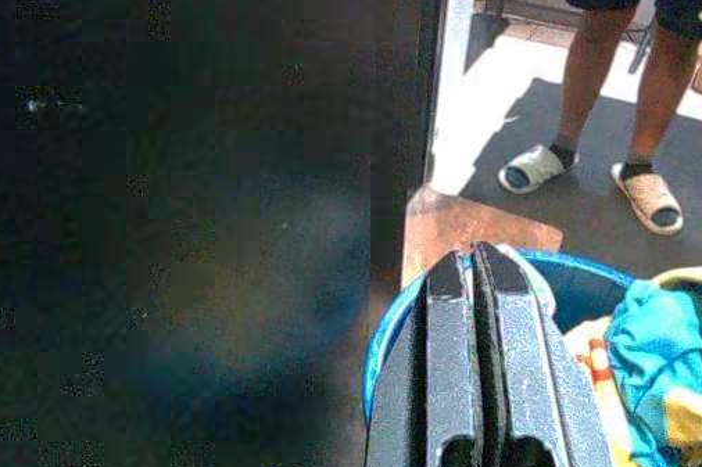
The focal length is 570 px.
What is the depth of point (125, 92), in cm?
17.7
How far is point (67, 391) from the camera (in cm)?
18.8
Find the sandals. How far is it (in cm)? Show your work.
Pixel: (537, 165)
Opposite edges: (527, 151), (546, 182)
Size in the image = sqrt((546 - 527)**2 + (182 - 151)**2) = 36 px
Actual size ~ 10.1 cm
Depth = focal length * actual size / size in the image = 570 * 10.1 / 36 = 159.9 cm
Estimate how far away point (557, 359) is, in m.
0.08
